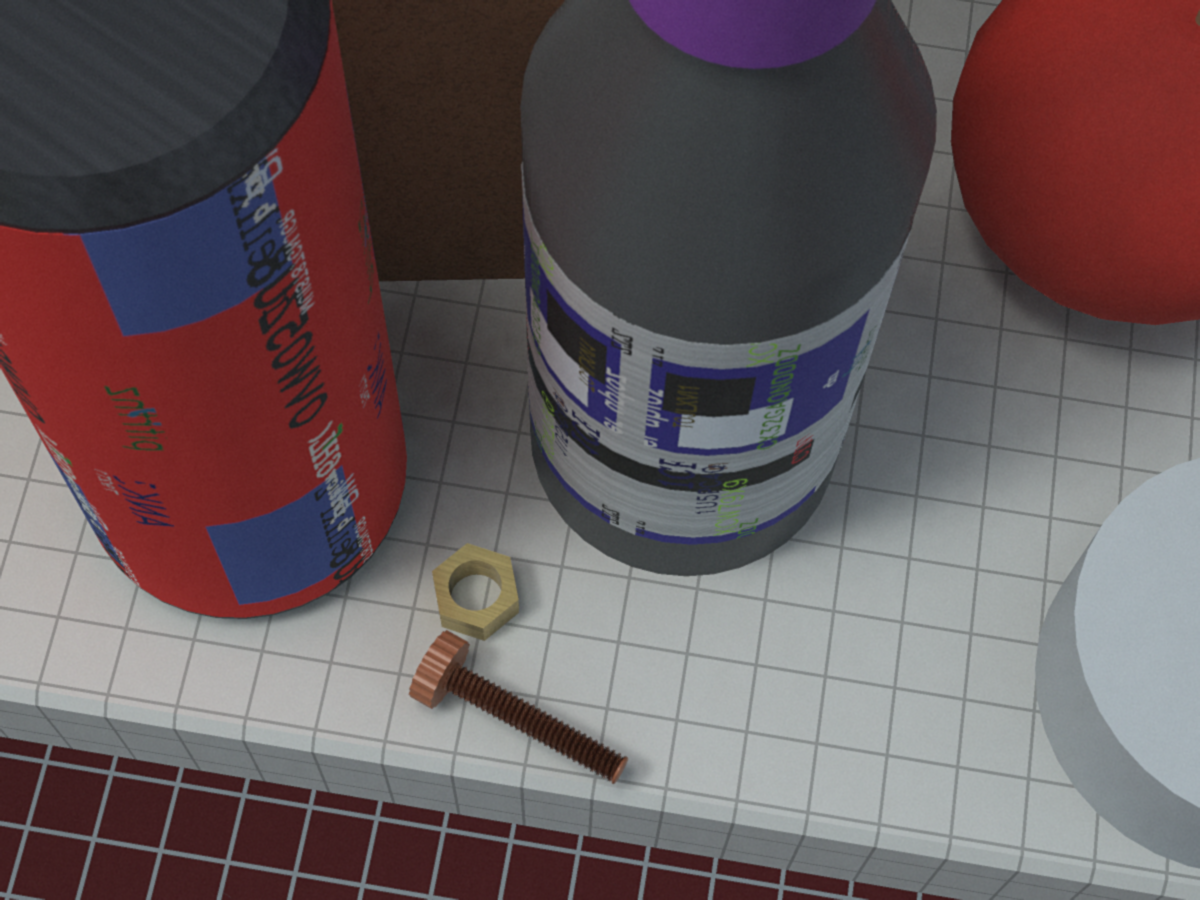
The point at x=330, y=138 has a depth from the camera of 23.4 centimeters.
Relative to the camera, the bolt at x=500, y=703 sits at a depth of 32.2 centimeters.
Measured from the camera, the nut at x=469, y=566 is 33.4 centimeters away.
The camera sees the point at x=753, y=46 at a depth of 21.9 centimeters.
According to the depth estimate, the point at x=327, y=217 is 24.4 centimeters from the camera.
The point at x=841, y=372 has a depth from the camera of 28.4 centimeters.
